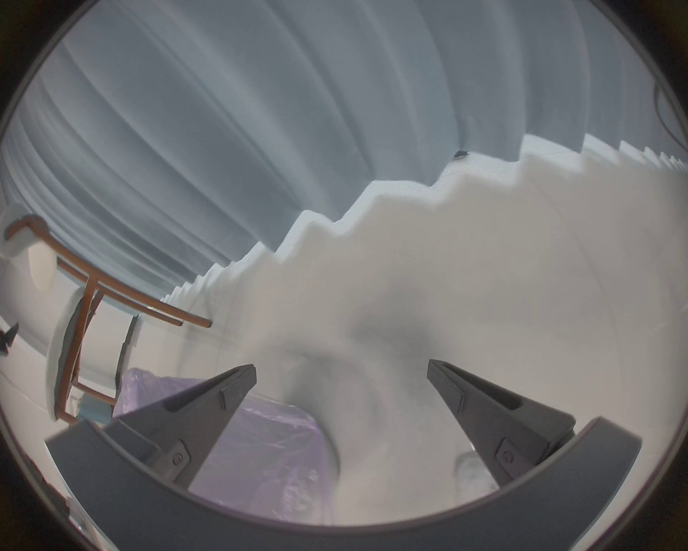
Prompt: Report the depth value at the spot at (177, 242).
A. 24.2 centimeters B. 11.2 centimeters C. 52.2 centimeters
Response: C

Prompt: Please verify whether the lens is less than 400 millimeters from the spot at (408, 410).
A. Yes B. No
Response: A

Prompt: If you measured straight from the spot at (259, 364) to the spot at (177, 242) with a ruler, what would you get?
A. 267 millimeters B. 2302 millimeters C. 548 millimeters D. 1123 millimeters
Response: C

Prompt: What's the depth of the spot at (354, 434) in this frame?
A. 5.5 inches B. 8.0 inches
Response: B

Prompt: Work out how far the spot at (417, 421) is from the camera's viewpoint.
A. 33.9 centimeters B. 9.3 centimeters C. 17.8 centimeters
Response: C

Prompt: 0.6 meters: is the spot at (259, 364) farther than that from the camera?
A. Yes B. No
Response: B

